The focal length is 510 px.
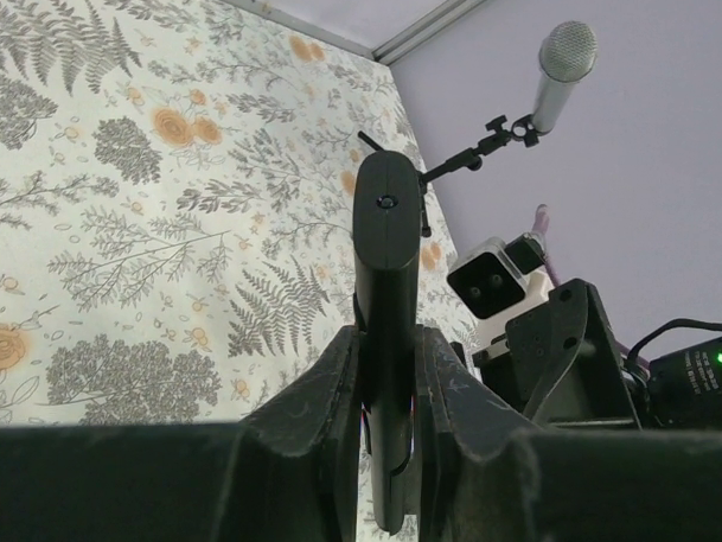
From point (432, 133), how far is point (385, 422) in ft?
2.756

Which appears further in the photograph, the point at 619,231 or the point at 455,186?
the point at 455,186

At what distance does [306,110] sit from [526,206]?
395mm

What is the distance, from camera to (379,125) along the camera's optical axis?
0.823 meters

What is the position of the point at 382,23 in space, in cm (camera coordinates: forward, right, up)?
(85.3, 3.7, 41.5)

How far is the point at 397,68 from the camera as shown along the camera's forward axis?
941 mm

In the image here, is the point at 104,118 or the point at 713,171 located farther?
the point at 713,171

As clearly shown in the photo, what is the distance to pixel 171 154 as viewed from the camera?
0.487 metres

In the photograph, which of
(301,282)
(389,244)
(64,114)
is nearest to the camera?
(389,244)

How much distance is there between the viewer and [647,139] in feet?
2.348

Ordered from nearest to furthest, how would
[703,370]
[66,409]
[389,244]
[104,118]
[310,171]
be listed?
[389,244] < [703,370] < [66,409] < [104,118] < [310,171]

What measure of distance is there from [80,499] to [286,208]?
56.3 cm

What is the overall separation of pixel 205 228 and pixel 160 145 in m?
0.085

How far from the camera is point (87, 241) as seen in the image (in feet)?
1.312

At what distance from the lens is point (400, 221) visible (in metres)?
0.107

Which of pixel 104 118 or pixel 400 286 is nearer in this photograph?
pixel 400 286

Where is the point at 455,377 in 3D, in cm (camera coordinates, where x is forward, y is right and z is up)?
(9.8, 1.9, -2.1)

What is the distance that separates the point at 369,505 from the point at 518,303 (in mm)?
318

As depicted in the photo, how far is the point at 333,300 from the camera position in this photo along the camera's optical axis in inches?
23.39

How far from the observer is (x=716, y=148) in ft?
2.185

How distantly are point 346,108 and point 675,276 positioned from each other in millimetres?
547

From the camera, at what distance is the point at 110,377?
0.379m

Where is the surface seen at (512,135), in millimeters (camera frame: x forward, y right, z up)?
(623, 190, 169)
